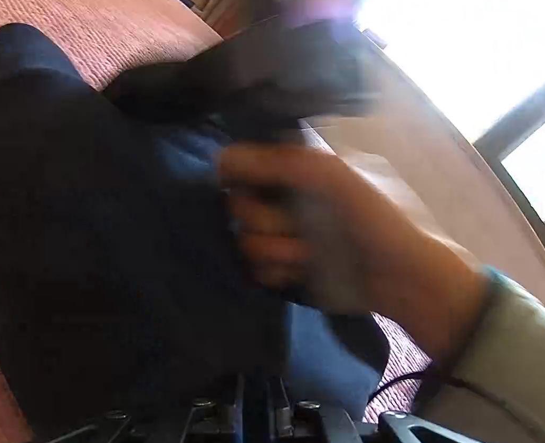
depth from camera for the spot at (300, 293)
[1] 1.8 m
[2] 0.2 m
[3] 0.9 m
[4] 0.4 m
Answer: 2
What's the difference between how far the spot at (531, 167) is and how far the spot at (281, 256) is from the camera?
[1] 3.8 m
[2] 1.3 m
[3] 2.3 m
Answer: 2
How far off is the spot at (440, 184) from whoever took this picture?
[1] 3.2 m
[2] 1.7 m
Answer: 2
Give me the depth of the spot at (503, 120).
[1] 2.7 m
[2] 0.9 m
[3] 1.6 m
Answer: 3
